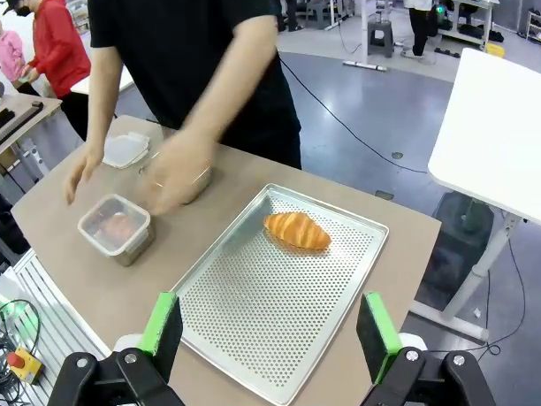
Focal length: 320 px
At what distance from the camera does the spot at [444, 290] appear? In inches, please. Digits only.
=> 51.6
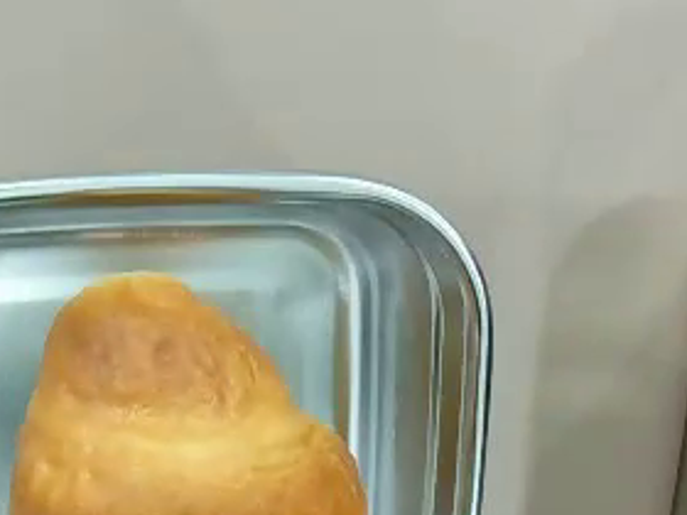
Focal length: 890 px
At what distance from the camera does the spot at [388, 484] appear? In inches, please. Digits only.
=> 8.1
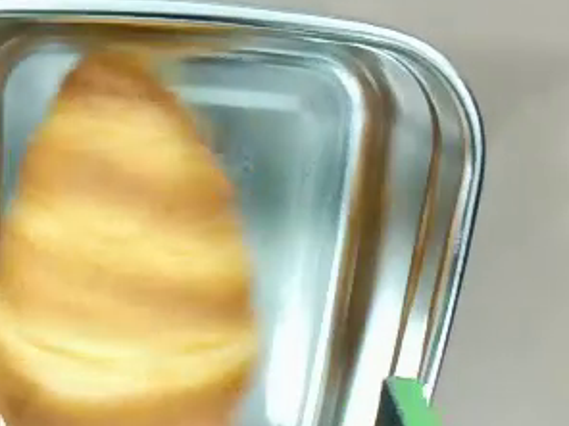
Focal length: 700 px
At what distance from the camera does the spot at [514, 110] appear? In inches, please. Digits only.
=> 7.9
